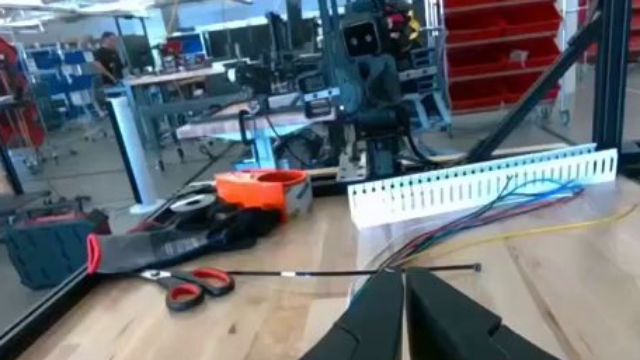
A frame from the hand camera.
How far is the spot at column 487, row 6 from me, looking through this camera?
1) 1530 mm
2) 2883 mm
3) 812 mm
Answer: 2) 2883 mm
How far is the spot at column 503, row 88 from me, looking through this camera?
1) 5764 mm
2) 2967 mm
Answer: 2) 2967 mm
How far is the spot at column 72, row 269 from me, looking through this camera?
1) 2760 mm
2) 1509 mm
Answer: 1) 2760 mm
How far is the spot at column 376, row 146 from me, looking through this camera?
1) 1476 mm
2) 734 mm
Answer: 2) 734 mm
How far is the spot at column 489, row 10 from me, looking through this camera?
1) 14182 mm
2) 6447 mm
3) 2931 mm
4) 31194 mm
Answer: 3) 2931 mm
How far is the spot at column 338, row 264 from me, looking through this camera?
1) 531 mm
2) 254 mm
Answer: 1) 531 mm
